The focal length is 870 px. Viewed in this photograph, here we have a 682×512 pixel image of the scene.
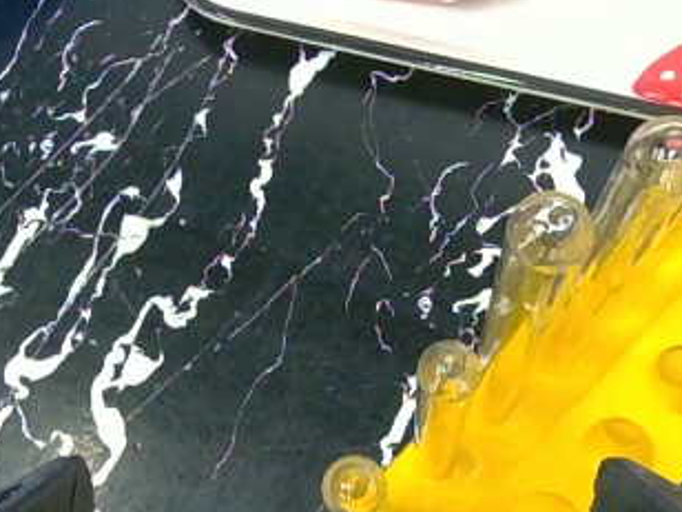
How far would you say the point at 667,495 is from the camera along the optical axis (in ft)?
0.38

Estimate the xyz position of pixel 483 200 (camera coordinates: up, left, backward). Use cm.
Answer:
(2.3, -6.3, -38.6)

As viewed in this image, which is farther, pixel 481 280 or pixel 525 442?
pixel 481 280

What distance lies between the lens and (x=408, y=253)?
379mm

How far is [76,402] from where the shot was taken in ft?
1.20

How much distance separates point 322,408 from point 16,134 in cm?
19.5

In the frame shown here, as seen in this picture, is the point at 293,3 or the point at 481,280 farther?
the point at 293,3

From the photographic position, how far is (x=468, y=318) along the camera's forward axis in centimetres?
36.8

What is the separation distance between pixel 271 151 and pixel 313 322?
8.3 centimetres

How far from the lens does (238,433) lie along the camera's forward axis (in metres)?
0.36

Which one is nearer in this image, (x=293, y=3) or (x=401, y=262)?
(x=401, y=262)

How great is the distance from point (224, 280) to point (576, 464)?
183 millimetres

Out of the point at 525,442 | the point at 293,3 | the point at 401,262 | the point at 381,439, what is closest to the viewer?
the point at 525,442

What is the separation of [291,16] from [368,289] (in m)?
0.13

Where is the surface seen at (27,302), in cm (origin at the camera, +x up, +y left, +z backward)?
(-2.1, 13.8, -38.4)

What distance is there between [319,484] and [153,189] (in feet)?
0.50

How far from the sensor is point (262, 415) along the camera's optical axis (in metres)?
0.36

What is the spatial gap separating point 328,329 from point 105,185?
124 mm

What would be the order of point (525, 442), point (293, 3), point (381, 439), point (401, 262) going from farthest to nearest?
point (293, 3) → point (401, 262) → point (381, 439) → point (525, 442)

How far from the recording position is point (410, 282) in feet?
1.23

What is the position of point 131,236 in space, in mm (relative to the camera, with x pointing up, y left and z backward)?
(8, 93, -392)

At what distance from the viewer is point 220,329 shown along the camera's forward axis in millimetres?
374

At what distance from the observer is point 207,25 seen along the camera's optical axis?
1.404 feet
